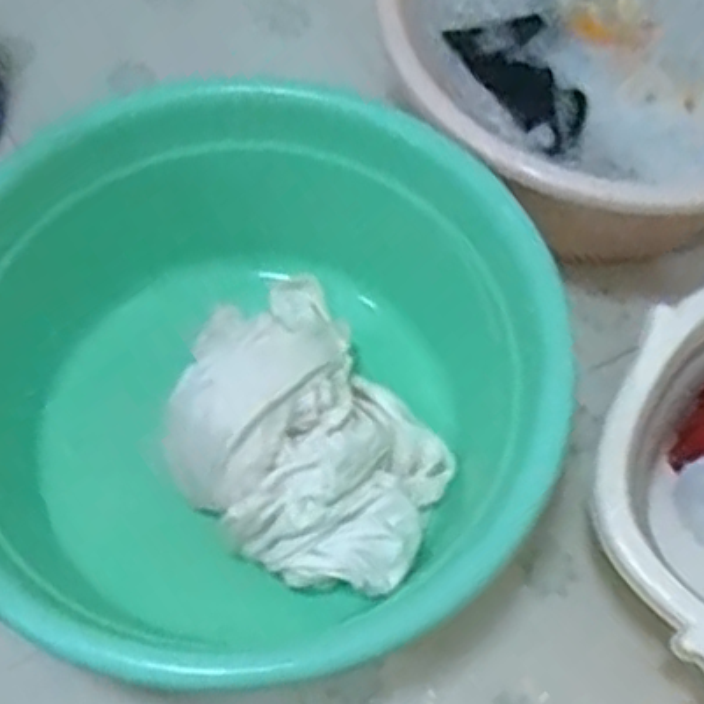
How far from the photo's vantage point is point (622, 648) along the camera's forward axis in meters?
0.634

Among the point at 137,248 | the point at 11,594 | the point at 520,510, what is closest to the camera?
the point at 11,594

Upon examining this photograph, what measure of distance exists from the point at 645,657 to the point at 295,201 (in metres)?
0.388

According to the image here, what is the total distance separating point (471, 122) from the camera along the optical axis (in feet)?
2.323

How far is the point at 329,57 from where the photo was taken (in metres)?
0.885

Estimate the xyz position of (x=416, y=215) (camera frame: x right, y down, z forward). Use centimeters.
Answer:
(4.6, -9.8, 71.3)

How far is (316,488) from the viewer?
59.9cm

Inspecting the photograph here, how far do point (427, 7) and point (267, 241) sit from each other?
0.706 feet

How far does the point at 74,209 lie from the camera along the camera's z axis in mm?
643

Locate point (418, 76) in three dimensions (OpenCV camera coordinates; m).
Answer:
(0.047, -0.194, 0.705)

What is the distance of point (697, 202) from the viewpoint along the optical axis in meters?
0.641

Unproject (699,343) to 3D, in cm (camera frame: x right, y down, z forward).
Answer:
(23.1, -0.6, 66.2)

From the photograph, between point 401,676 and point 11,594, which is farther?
point 401,676

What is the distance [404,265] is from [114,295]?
21.4cm

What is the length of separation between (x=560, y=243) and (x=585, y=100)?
0.343 feet

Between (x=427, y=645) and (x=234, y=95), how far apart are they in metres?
0.377

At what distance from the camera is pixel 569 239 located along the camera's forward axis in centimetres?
75.7

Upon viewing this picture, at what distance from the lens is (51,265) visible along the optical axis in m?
0.654

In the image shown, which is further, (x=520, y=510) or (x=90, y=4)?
(x=90, y=4)

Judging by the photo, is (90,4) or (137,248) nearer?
(137,248)

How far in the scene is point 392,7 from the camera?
0.728m

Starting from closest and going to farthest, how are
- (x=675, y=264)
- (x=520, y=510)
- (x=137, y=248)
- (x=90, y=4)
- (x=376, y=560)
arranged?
(x=520, y=510) < (x=376, y=560) < (x=137, y=248) < (x=675, y=264) < (x=90, y=4)

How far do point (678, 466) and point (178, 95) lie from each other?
1.370 ft
